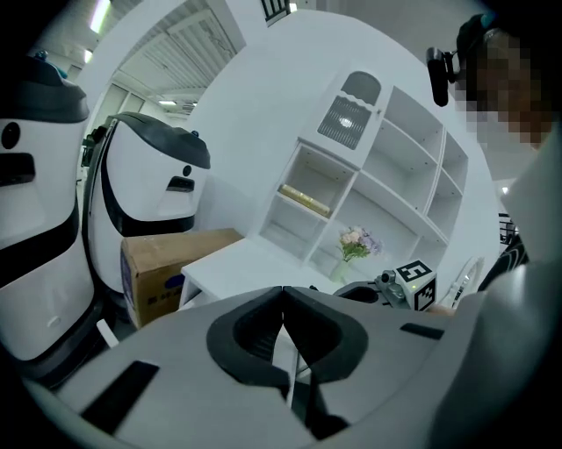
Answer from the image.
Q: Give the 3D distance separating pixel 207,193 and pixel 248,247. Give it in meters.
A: 0.650 meters
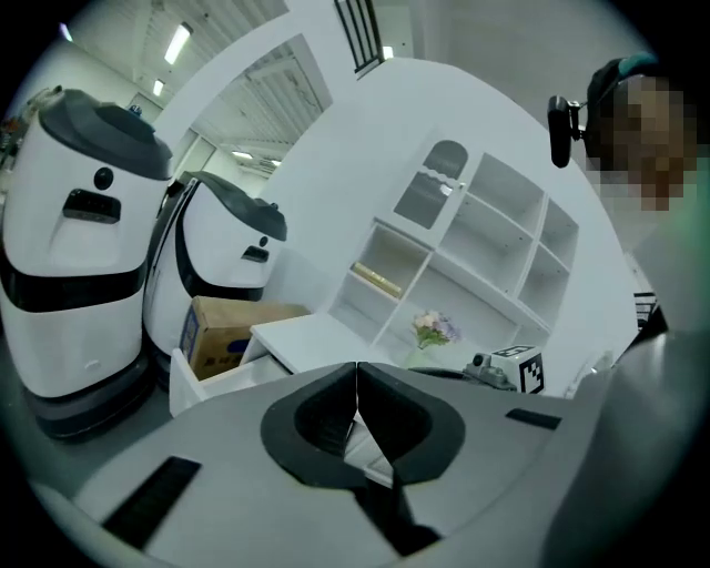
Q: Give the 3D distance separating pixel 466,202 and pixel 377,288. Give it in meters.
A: 0.607 meters
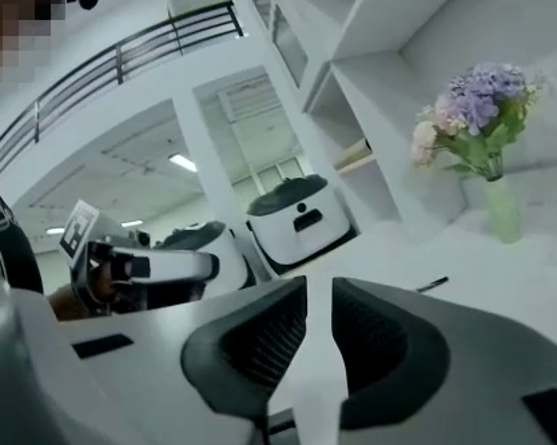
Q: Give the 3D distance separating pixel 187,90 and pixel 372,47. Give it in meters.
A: 1.990 meters
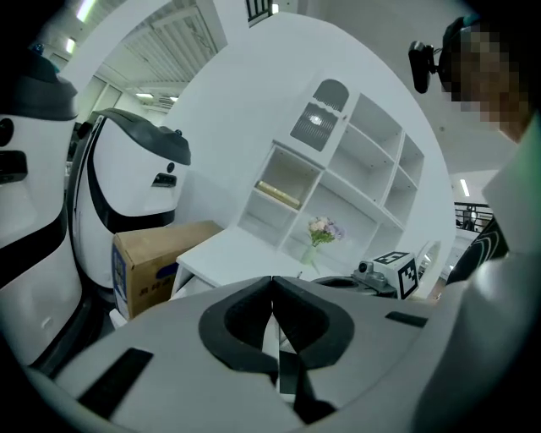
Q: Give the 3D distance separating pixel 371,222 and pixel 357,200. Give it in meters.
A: 0.341 meters
